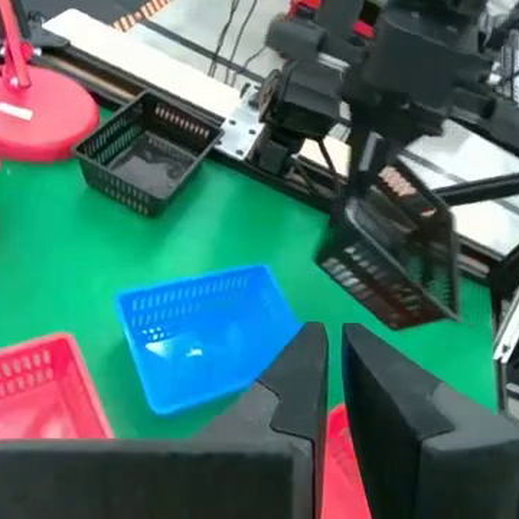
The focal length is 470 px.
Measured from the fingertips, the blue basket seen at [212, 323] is 373 millimetres away.
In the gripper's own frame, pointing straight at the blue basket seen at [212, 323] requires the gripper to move down.
